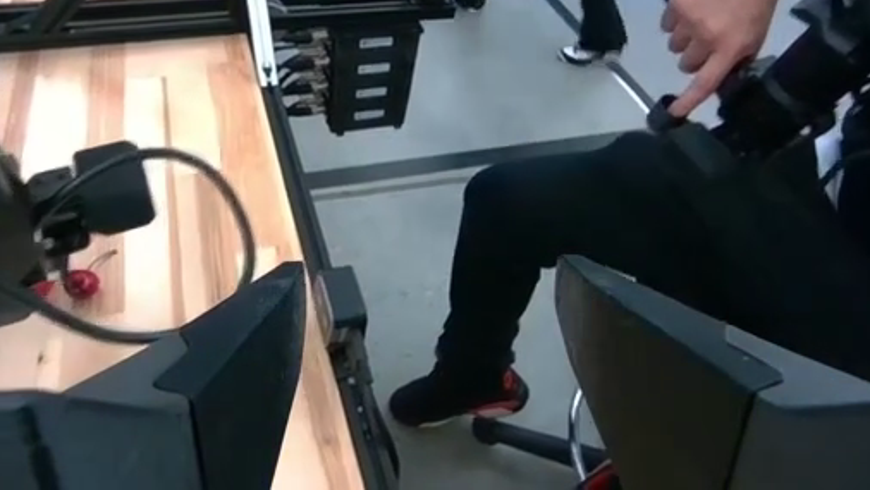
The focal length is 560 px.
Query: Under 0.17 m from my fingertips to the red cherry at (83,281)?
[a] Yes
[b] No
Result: [b] No
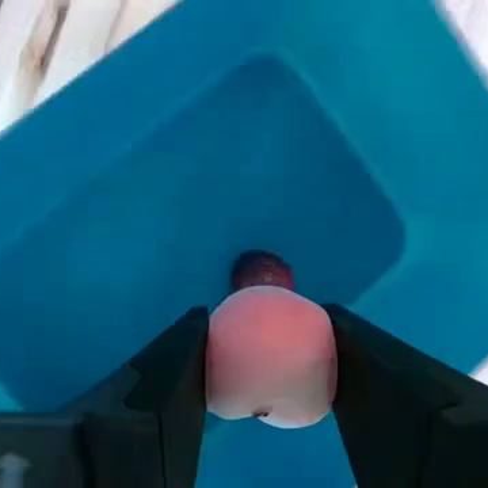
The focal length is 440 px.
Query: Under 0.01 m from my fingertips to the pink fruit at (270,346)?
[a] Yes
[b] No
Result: [b] No
